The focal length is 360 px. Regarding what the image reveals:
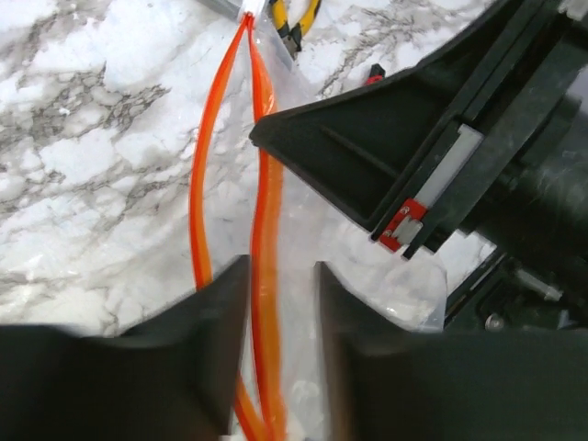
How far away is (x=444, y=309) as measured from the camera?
0.464 meters

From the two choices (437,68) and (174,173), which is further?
(174,173)

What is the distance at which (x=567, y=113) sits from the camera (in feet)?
0.365

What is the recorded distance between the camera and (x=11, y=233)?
0.292 m

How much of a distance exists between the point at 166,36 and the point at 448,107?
0.317 metres

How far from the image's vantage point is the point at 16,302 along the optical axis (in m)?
0.292

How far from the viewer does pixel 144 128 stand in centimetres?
33.4

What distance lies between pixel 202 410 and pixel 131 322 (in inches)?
11.45

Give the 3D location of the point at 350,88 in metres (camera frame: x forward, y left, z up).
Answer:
(0.421, -0.063, 0.160)

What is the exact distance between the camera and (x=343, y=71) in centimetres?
41.9

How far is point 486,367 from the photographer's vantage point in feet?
0.102

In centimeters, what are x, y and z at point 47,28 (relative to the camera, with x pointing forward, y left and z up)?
(30.7, 21.5, 16.9)

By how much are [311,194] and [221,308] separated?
314 mm

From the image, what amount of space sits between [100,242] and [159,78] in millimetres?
162

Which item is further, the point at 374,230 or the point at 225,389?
the point at 374,230

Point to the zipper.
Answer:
(266, 184)

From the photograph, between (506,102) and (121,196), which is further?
(121,196)

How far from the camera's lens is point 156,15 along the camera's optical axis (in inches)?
13.45
